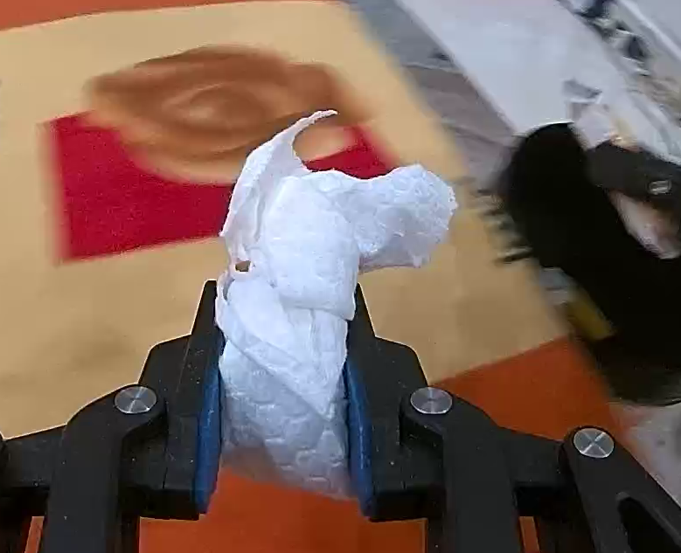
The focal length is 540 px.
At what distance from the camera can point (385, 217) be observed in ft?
0.411

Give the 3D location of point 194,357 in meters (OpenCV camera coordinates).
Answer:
(-0.025, 0.015, 0.092)

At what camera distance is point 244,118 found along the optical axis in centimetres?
26.1

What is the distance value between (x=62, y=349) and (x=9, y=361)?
0.021 meters

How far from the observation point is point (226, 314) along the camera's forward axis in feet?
0.316

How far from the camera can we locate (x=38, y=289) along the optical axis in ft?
0.608

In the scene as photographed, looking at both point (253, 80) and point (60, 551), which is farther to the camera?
point (253, 80)

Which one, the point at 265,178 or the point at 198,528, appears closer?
the point at 265,178

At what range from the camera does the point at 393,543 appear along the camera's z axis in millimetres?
167

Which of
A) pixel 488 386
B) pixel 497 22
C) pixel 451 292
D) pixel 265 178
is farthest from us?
pixel 497 22

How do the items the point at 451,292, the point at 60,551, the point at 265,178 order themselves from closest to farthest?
the point at 60,551 < the point at 265,178 < the point at 451,292

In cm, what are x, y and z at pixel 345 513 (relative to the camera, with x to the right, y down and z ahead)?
(0.4, 8.1, 17.0)

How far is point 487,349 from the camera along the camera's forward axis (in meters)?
0.218

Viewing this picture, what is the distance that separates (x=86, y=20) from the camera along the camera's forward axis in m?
0.282

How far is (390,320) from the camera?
21.5cm

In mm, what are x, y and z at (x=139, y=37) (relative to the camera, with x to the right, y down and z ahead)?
(-119, -140, 281)

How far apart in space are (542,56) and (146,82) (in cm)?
141.7

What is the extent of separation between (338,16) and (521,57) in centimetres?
119.9

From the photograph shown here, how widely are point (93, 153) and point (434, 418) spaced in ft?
0.690

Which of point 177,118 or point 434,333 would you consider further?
point 177,118

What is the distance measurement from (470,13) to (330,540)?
5.170ft

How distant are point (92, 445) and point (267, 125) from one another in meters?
0.217

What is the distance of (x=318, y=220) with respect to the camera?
0.106 meters
